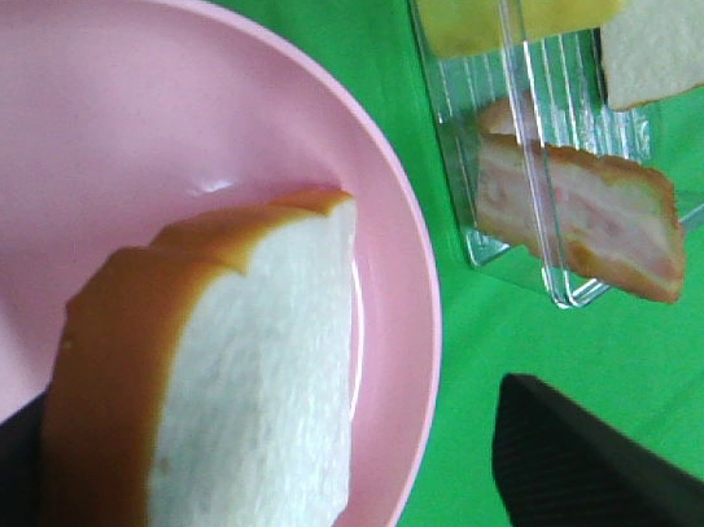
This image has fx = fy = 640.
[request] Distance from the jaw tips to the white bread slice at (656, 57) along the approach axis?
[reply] about 17.8 cm
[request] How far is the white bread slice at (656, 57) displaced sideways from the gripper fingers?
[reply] right 15.5 cm
